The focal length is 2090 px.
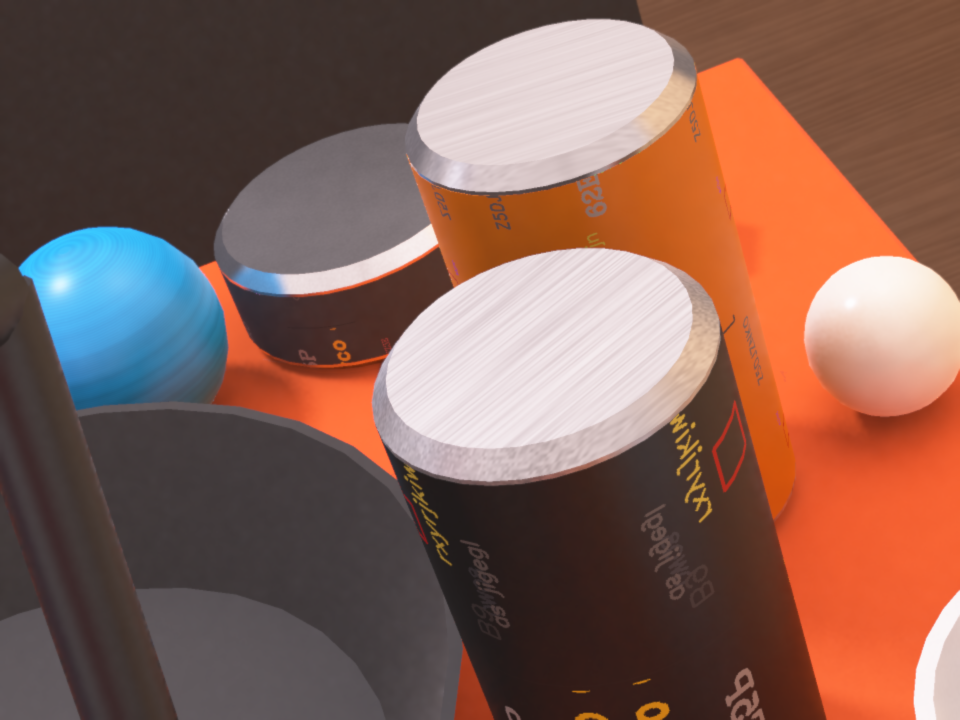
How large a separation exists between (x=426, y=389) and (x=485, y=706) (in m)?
0.131

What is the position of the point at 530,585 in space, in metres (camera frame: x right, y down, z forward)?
(0.009, 0.040, 0.374)

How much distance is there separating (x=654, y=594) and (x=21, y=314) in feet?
0.521

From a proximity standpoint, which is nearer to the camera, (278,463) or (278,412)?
(278,463)

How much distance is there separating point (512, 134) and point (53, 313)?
0.571ft

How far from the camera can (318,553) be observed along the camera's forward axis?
0.514m

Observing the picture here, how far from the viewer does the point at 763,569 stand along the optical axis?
0.395 meters

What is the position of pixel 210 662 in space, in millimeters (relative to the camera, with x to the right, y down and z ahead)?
(-67, 75, 519)

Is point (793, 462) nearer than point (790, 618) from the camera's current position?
No

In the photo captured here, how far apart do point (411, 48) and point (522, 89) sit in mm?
426

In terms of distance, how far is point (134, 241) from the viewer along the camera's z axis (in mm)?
579

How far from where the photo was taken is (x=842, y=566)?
1.604 feet

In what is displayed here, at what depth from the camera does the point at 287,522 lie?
522 millimetres

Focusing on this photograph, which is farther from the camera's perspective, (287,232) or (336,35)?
(336,35)

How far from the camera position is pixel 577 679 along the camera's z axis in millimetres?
387

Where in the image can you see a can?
(332, 251)

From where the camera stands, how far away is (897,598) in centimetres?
47.6

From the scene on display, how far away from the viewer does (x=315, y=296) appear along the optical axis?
590 millimetres
